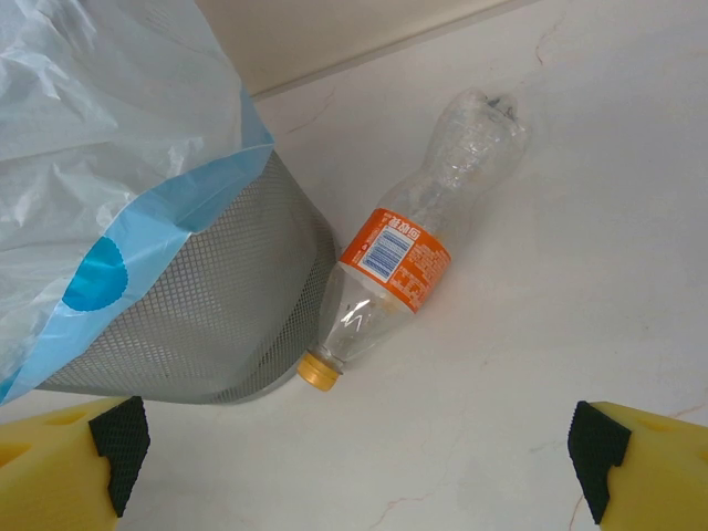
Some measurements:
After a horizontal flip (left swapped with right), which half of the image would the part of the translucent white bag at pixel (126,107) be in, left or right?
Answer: right
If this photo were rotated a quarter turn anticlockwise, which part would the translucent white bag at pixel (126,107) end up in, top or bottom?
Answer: bottom
